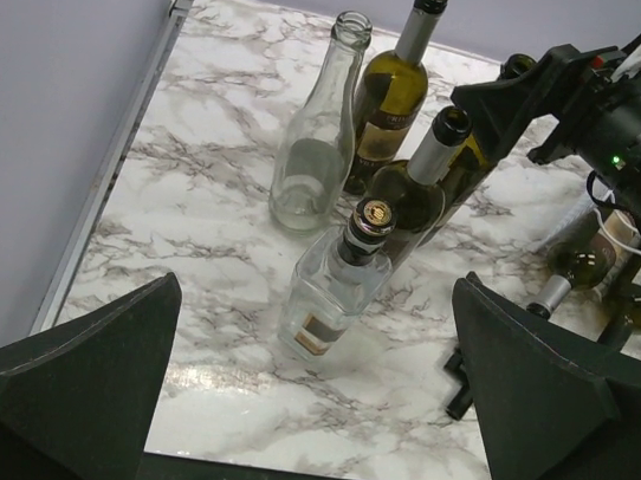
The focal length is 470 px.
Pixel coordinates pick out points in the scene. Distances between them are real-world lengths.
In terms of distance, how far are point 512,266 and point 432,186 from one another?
0.31 meters

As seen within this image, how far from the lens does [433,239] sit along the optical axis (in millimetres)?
635

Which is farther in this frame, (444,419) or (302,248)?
(302,248)

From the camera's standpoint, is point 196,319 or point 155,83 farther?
point 155,83

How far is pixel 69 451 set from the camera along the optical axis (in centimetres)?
9.1

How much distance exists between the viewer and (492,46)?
0.83 m

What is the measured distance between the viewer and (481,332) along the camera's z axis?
121 mm

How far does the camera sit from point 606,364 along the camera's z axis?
77mm

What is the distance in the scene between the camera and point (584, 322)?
0.62 metres

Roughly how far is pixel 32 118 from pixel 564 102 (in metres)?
0.48

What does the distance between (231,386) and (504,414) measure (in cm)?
43.8

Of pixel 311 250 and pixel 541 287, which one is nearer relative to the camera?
pixel 311 250

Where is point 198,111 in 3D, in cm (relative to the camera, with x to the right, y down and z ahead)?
(-17.3, -18.2, 65.8)

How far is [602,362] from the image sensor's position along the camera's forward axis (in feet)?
0.26

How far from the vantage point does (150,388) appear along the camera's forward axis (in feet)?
0.42

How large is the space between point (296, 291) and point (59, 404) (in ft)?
1.01

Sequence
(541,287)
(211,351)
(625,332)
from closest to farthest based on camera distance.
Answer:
(211,351), (625,332), (541,287)

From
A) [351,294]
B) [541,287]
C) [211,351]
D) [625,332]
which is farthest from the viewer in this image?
[541,287]

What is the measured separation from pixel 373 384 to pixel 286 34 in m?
0.57

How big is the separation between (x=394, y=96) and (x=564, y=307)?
0.38 meters

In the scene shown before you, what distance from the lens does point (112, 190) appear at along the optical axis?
58.0cm

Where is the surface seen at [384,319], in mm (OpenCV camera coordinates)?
(80, 98, 570)

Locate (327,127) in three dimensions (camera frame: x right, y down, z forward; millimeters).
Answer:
(6, -106, 435)
